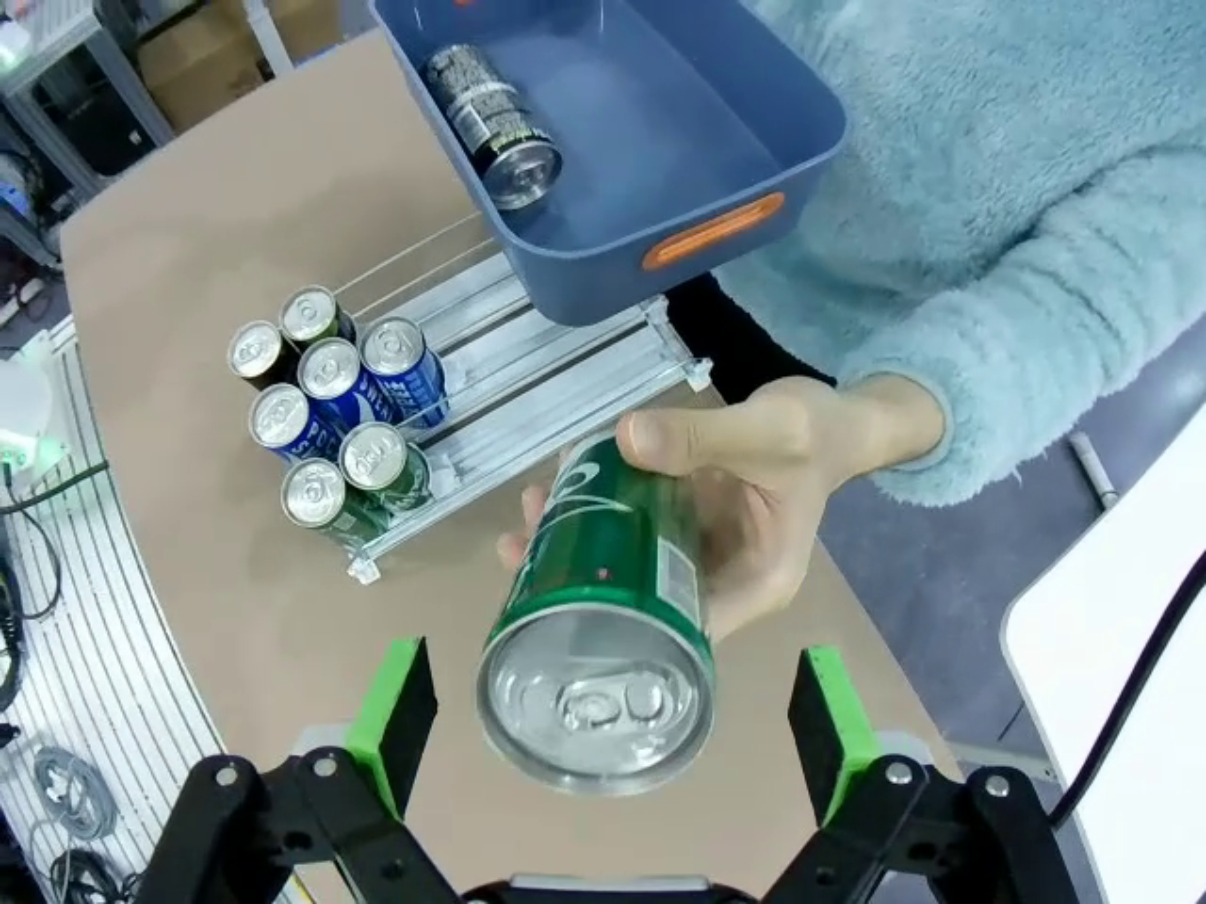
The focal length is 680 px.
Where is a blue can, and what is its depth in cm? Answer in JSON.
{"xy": [396, 353], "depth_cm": 50.2}
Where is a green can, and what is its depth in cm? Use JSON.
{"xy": [321, 503], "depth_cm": 46.9}
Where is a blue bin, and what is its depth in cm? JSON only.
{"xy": [692, 130], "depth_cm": 41.1}
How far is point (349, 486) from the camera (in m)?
0.483
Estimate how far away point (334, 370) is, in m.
0.495
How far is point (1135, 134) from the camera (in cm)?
29.6
